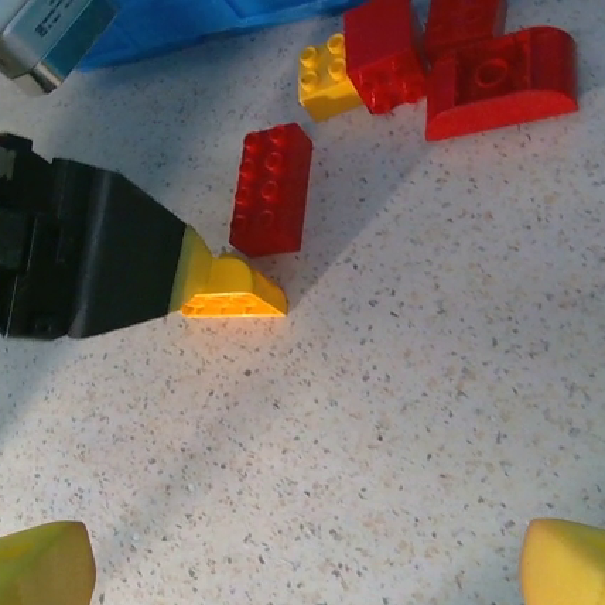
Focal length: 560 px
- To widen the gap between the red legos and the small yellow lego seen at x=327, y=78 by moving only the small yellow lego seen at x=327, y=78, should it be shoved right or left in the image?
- left
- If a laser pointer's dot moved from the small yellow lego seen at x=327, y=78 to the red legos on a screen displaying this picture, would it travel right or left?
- right
